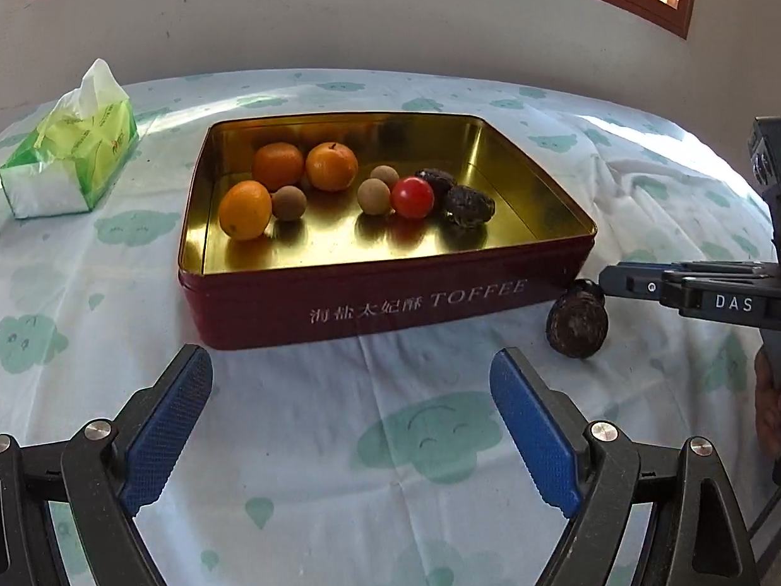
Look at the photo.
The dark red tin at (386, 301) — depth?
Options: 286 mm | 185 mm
185 mm
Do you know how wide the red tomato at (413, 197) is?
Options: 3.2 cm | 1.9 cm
3.2 cm
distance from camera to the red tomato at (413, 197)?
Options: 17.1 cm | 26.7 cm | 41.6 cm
26.7 cm
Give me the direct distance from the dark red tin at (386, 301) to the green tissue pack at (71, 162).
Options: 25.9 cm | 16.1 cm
25.9 cm
